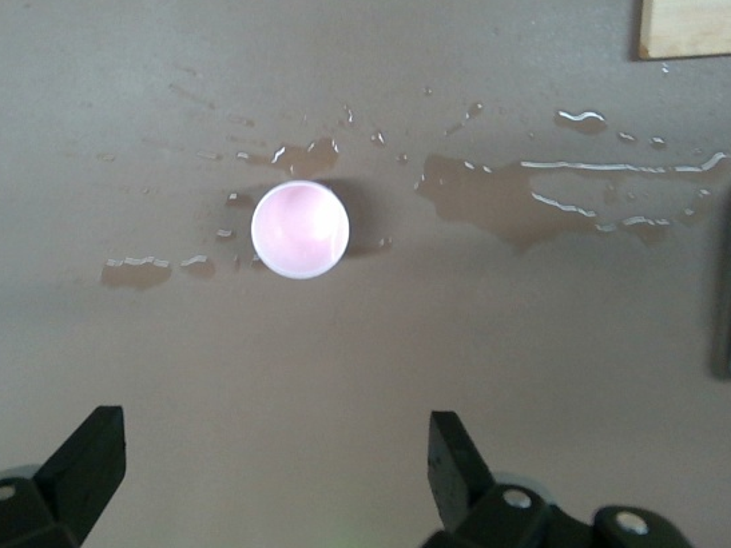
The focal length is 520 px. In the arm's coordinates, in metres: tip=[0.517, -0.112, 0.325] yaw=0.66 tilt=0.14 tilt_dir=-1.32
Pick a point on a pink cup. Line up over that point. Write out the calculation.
Pink cup: pixel (301, 230)
Spot straight below the gripper: (315, 249)
Offset right in the image ≈ -0.012 m
Offset up in the image ≈ 0.014 m
Image right, in the arm's axes = (cos(yaw), sin(yaw)) = (cos(0.66), sin(0.66)) = (0.790, 0.613)
Image up, in the arm's axes = (-sin(yaw), cos(yaw)) = (-0.613, 0.790)
Move = offset right × image right + offset up × image up = -0.012 × (0.790, 0.613) + 0.014 × (-0.613, 0.790) = (-0.018, 0.004) m
Goal = tip + move = (0.517, -0.112) + (-0.018, 0.004) = (0.499, -0.108) m
Length of the move = √((-0.018)² + 0.004²) = 0.018 m
Lined up already (within 0.02 m)? 0.018 < 0.02, so yes
